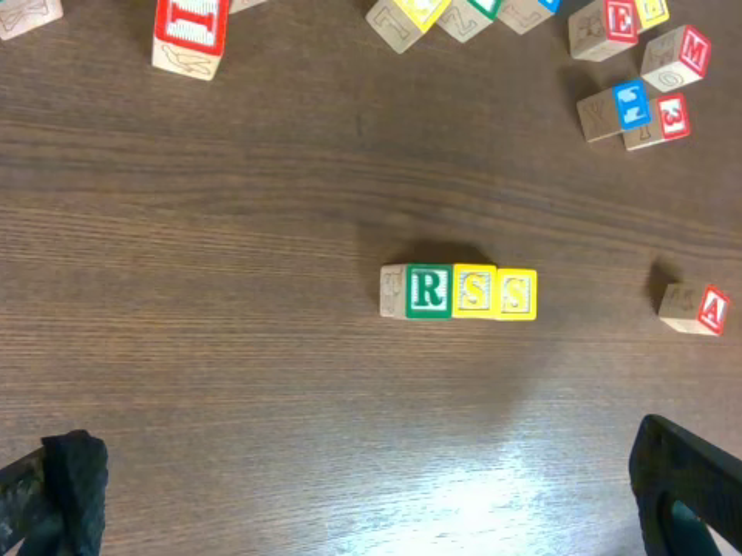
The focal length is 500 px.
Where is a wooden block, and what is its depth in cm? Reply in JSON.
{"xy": [175, 33], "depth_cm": 22.5}
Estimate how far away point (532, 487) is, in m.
0.344
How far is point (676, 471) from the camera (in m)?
0.076
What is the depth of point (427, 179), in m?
0.312
